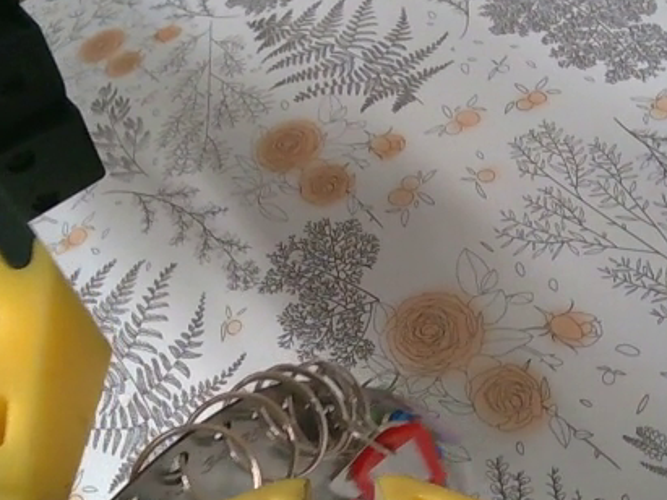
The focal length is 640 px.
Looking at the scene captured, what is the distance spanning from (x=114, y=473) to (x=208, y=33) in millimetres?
312

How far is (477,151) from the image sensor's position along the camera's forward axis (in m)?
0.320

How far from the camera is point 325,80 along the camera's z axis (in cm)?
38.7

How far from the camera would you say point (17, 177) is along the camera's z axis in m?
0.144

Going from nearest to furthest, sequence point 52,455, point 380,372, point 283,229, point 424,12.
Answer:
point 52,455
point 380,372
point 283,229
point 424,12

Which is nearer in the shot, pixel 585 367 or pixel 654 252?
pixel 585 367

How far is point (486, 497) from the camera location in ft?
0.724

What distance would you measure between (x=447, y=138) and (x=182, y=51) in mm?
218

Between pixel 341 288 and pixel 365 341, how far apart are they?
1.22 inches

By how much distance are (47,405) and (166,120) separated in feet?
1.105

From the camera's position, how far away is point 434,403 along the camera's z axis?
0.246 meters

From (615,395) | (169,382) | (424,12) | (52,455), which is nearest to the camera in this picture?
(52,455)

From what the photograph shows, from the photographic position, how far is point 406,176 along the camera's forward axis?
12.69 inches

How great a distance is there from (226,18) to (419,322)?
0.975 feet

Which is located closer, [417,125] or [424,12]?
[417,125]

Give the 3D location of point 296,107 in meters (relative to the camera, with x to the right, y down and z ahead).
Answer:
(-0.022, -0.084, 0.377)

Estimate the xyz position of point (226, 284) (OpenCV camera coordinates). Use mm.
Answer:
(-52, 17, 309)

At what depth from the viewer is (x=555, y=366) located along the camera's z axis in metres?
0.243

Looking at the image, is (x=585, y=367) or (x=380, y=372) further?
(x=380, y=372)

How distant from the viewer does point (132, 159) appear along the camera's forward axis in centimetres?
38.8

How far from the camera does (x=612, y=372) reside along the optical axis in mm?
236

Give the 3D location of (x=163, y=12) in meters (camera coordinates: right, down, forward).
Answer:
(-0.131, -0.182, 0.488)

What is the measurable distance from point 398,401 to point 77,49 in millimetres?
391
